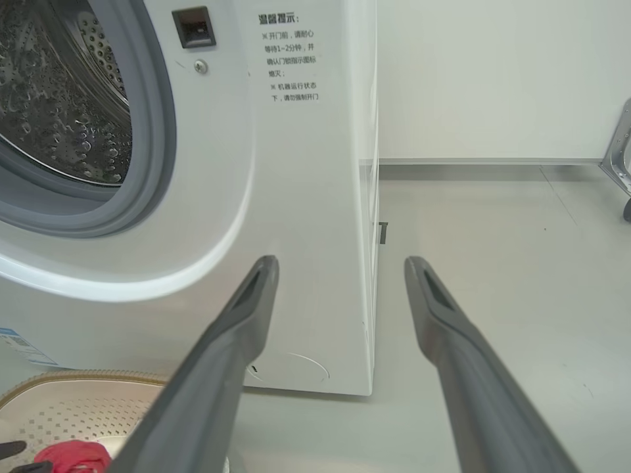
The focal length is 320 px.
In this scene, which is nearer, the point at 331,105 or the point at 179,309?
the point at 331,105

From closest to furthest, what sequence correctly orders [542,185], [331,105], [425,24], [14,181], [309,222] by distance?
[331,105] → [309,222] → [14,181] → [425,24] → [542,185]

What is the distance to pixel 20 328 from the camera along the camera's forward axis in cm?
43.6

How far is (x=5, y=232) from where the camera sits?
1.107ft

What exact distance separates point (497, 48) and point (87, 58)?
0.760m

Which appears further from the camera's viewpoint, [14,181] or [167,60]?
[14,181]

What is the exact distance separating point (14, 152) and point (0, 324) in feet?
0.824

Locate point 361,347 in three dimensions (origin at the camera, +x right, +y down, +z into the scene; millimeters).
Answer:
(49, 118, 342)

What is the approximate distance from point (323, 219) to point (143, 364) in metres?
0.371

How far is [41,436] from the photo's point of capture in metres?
0.384

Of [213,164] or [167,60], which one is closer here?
[167,60]

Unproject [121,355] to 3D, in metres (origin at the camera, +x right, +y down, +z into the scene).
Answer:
(-0.262, 0.161, 0.440)

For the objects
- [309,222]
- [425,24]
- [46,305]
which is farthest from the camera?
[425,24]

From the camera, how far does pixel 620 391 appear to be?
1.325 ft

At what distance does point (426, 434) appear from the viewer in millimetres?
399

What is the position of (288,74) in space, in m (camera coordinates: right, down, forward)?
(-0.015, -0.088, 0.175)

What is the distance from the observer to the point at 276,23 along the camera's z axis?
0.160m

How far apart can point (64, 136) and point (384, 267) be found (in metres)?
0.558

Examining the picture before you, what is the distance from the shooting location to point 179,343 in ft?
1.283

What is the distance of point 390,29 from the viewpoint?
2.090ft

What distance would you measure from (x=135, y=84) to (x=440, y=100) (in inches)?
26.53

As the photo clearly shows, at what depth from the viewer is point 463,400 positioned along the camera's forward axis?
63mm

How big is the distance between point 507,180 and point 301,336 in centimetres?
74.4
